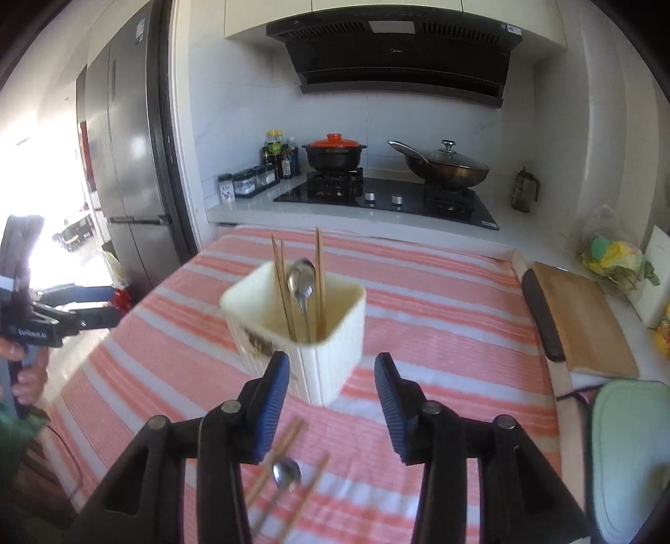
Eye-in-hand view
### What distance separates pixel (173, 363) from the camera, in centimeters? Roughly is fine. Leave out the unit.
37

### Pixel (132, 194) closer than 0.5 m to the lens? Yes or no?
No

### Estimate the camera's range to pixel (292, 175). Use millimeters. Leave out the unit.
1160

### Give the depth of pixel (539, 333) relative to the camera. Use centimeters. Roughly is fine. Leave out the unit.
38

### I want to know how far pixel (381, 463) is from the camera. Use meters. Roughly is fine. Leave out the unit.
0.25

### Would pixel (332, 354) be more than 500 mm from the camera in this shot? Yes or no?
No

